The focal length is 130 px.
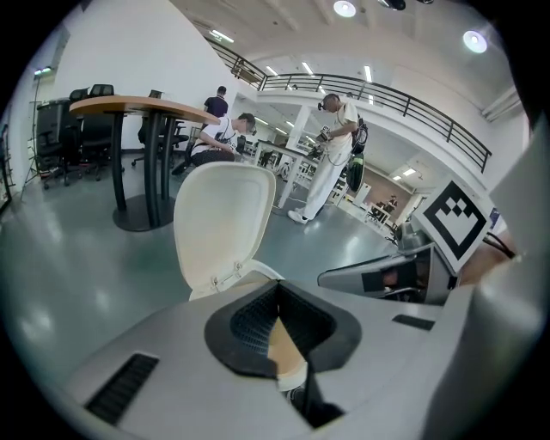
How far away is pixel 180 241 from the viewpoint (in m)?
0.134

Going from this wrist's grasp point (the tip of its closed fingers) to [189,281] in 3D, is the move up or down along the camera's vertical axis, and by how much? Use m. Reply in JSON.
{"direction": "down", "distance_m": 0.039}

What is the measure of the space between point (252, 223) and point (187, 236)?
5.51 inches

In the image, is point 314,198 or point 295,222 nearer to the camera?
point 314,198

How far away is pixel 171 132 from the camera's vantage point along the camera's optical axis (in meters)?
0.713

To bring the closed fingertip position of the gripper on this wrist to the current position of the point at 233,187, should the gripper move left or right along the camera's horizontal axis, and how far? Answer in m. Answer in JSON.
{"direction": "left", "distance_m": 0.067}

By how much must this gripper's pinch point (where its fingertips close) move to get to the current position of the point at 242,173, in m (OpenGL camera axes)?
(-0.052, 0.118, -0.060)

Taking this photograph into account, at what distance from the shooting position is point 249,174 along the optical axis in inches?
7.20

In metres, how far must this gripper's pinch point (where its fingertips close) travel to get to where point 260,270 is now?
0.219

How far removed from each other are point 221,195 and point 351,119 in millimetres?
1383

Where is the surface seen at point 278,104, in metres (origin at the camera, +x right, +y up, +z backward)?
(0.120, 3.759, -3.395)

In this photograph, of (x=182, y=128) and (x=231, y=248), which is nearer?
(x=231, y=248)

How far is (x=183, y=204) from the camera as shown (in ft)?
0.393

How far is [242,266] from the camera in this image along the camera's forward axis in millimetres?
293

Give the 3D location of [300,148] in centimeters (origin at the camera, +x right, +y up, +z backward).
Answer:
(73.3, 209.8, -347.3)

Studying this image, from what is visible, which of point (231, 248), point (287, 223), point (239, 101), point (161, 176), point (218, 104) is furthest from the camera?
point (239, 101)

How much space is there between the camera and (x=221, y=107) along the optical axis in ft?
5.994

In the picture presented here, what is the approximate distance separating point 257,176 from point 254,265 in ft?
0.710

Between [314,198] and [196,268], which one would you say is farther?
[314,198]

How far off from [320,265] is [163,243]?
3.804ft

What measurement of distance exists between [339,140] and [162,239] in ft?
5.348

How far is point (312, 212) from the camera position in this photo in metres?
1.365

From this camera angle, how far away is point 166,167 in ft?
2.721

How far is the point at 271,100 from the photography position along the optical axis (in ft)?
11.056

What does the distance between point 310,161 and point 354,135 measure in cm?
61.1

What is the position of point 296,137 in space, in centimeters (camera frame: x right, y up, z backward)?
(61.3, 232.3, -328.9)

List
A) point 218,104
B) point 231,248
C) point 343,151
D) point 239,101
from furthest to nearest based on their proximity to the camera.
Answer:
1. point 239,101
2. point 218,104
3. point 343,151
4. point 231,248
